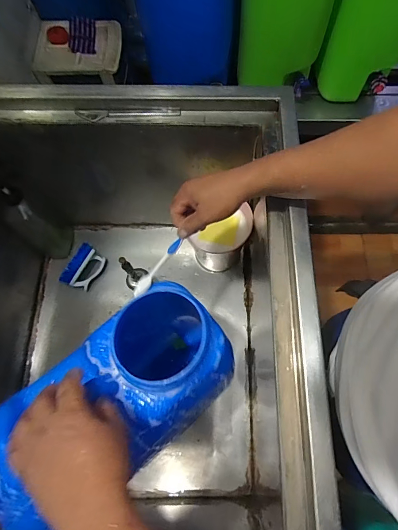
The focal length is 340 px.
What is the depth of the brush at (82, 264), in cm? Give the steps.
Opposite edges: (93, 247), (66, 285)
True size across the line of sight ≈ 11.7 cm
Size in the image = √((93 - 66)² + (285 - 247)²) = 47 px
Depth = focal length × true size / size in the image = 340 × 11.7 / 47 = 84.6 cm
